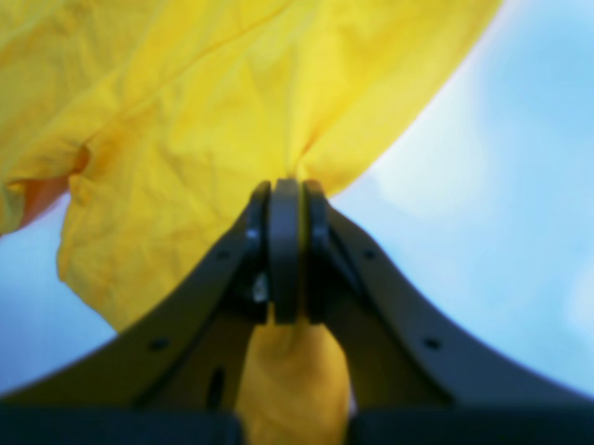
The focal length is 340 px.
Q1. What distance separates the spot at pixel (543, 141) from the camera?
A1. 10.7 centimeters

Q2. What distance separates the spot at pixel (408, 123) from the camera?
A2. 12.9 centimeters

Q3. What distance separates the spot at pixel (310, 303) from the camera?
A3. 9.9 centimeters

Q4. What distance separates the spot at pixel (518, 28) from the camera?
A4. 11.0 centimeters

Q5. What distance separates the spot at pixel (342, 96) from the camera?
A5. 13.2 centimeters

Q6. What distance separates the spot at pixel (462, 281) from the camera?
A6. 11.9 centimeters

